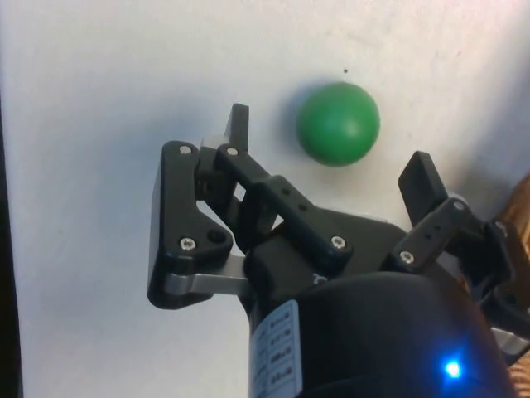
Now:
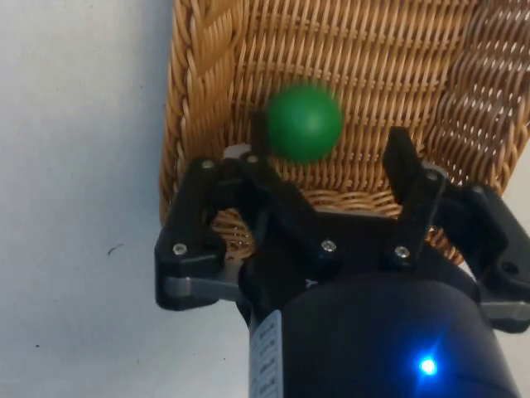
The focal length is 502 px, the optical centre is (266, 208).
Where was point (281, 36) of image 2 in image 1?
out of view
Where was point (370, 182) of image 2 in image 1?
out of view
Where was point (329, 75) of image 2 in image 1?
out of view
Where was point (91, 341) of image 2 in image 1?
out of view
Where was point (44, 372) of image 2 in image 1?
out of view
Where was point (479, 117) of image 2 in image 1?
out of view
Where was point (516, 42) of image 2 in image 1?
out of view
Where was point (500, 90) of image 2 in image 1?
out of view
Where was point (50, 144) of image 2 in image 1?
hidden
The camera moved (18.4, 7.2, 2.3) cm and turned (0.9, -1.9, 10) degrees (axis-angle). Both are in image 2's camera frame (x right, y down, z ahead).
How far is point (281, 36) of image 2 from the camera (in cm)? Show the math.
Same point in image 1: out of view, so can't triangulate
Depth ~ 28.2 cm
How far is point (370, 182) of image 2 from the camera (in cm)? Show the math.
Same point in image 1: out of view, so can't triangulate
Depth ~ 33.9 cm
